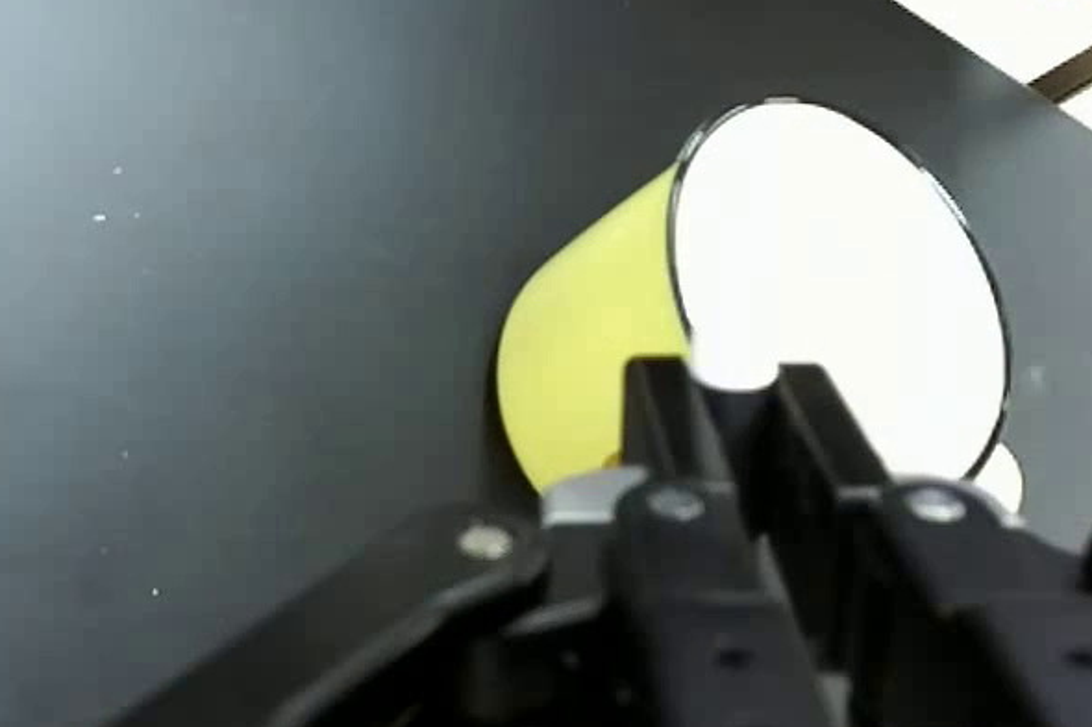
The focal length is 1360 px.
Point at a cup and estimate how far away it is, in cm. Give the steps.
Location: (595, 341)
Edges: (515, 297), (996, 285)
Size in pixels = √((996 − 515)² + (297 − 285)²) = 481 px
Physical size ≈ 11.6 cm
Depth = focal length × physical size / size in pixels = 1360 × 11.6 / 481 = 32.8 cm
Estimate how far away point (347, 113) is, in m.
0.35
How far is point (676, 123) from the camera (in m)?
0.41
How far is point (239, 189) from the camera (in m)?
0.33
